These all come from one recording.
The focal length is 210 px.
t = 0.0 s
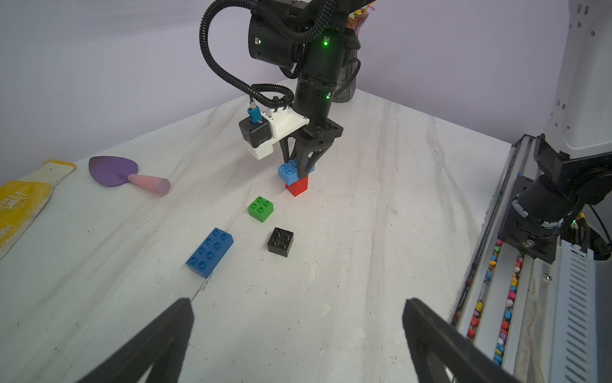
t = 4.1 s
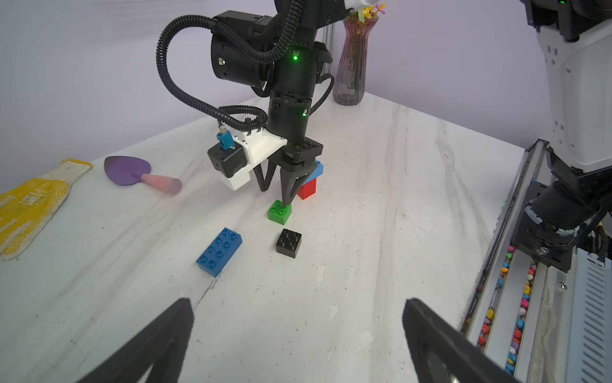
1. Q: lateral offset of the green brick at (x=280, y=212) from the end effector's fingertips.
1.5 in to the left
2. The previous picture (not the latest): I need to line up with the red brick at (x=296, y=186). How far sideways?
0.4 in to the left
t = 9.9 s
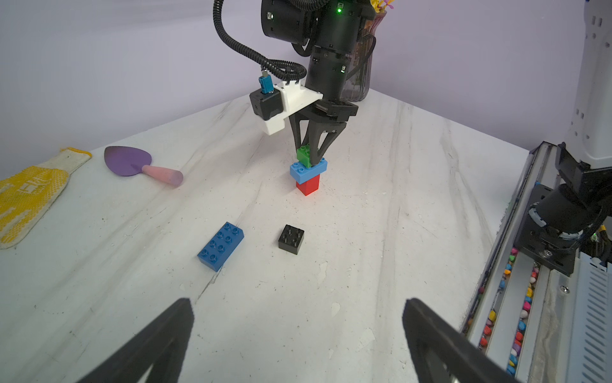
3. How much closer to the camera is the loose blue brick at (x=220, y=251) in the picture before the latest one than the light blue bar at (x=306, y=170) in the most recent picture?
2.4 in
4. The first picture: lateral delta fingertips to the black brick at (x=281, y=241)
1.3 in to the left
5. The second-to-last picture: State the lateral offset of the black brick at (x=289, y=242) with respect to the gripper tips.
0.8 in to the left
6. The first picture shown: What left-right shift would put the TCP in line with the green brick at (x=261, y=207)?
2.8 in to the left
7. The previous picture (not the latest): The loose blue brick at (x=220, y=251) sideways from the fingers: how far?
4.9 in to the left
